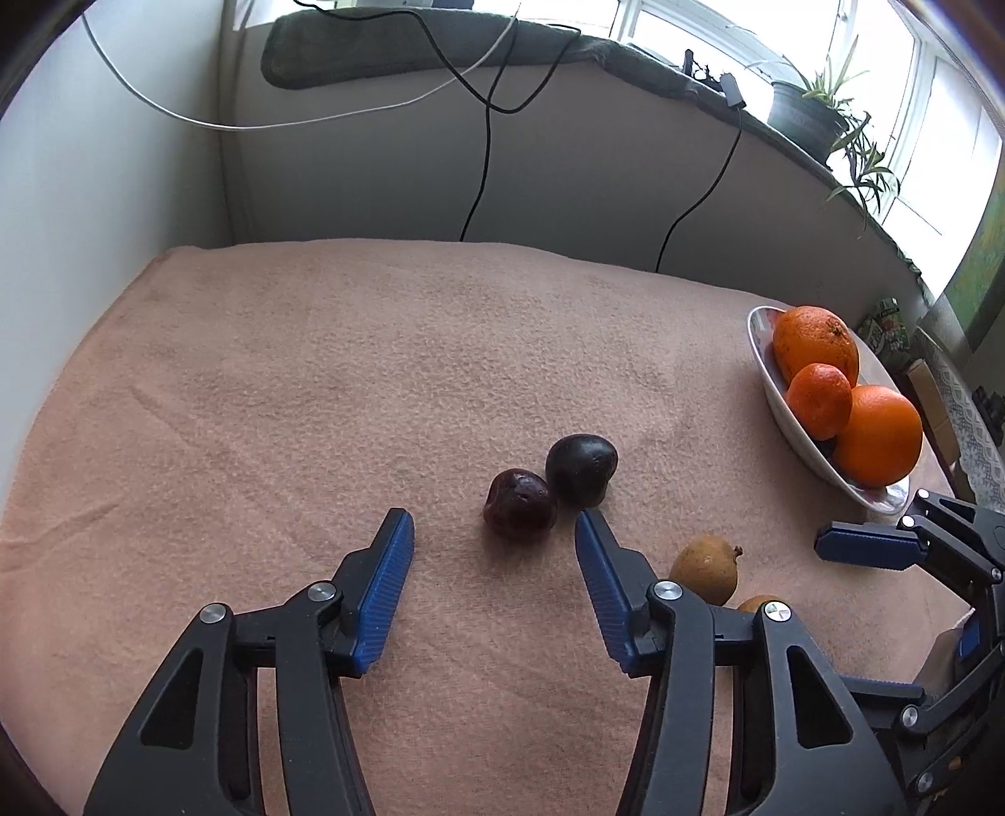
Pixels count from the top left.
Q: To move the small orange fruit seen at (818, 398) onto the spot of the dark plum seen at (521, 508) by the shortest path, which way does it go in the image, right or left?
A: Left
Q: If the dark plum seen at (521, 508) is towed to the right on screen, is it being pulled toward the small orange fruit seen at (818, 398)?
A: Yes
